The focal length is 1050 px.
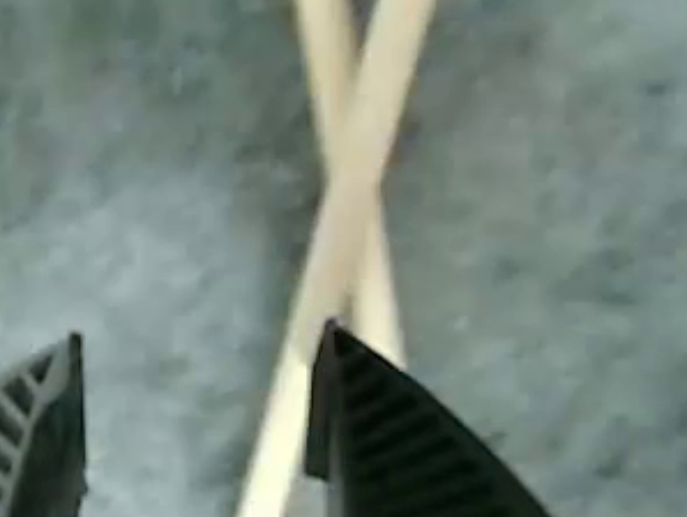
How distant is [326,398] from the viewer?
114 mm

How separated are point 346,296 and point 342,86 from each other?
0.088 ft

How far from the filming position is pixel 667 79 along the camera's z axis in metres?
0.119

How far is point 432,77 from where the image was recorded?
11.5cm

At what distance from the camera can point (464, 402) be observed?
0.459ft

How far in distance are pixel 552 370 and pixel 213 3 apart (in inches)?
2.55

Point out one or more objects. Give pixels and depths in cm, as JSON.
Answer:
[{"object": "crossed chopsticks", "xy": [346, 114], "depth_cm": 11.6}]

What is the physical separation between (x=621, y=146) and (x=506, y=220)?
1.5cm

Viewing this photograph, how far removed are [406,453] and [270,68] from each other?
4.2cm

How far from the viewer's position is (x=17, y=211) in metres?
0.117

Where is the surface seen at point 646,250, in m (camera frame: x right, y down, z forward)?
(0.035, -0.001, 0.131)

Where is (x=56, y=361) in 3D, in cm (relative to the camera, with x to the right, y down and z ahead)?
(-3.1, 1.1, 11.3)

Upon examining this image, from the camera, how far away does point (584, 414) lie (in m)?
0.144

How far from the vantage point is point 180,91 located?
11.2cm

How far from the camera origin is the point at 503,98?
117mm
